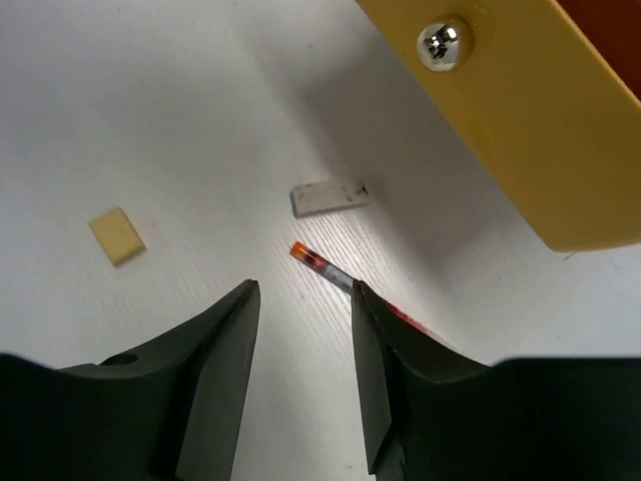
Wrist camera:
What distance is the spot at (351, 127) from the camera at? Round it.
It's roughly 30 centimeters from the lens.

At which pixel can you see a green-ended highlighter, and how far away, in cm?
I don't see any green-ended highlighter in this image.

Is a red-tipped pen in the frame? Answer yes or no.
Yes

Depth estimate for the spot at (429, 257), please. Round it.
I'd say 29 centimeters.

